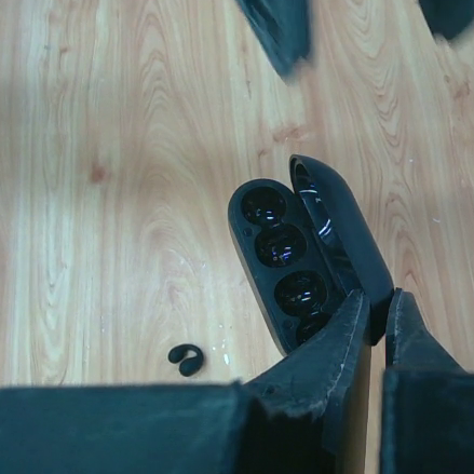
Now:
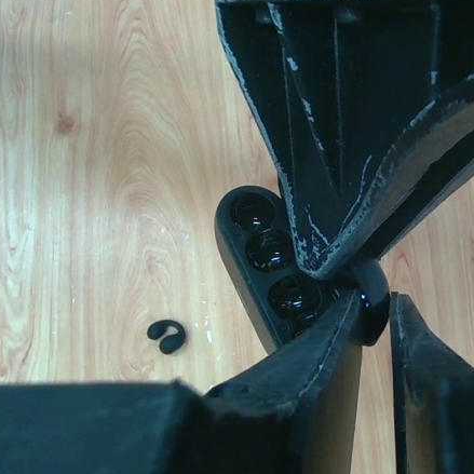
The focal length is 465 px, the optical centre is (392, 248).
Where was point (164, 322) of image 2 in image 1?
[184, 346]
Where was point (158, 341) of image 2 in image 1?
[178, 365]
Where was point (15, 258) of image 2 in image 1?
[54, 294]
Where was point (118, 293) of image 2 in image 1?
[142, 321]
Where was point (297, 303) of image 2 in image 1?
moved
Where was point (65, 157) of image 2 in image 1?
[97, 201]
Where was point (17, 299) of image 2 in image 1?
[55, 331]
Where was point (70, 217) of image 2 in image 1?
[101, 254]
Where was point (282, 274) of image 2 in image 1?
moved
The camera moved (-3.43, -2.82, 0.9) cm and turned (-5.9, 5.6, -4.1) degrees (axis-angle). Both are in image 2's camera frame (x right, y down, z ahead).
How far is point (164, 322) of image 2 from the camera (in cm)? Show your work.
Same point in image 1: (184, 346)
Lens distortion: small
With the camera's turn undone = (184, 346) rotated by (5.9, -5.6, 4.1) degrees = (125, 283)
Parallax in x = 125 - 164 = -39 px
Pixels from centre = 125 - 392 = -267 px
Depth = (focal length * move right - pixels from centre * move ahead) / parallax = (465 * (-3.43) - (-267) * 0.9) / (-39) = (-1594.95 - (-240.3)) / (-39) = -1354.65 / (-39) = 34.7 cm
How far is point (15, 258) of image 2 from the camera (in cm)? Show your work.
Same point in image 1: (54, 294)
Lens distortion: too large to triangulate
Depth by eye: about 33.6 cm
